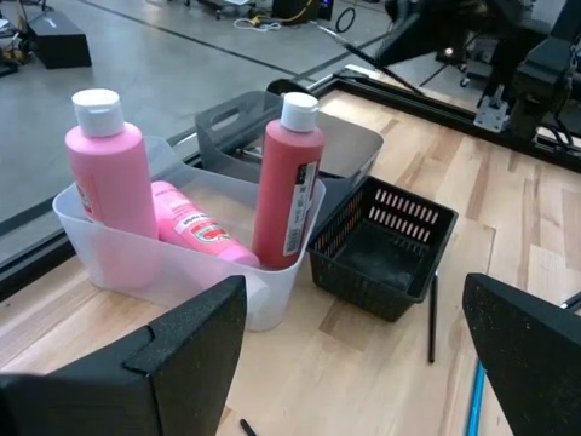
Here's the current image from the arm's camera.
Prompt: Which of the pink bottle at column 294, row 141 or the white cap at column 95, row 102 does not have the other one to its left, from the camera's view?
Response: The white cap.

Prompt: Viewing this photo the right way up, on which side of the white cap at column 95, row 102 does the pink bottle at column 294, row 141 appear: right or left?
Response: Right.

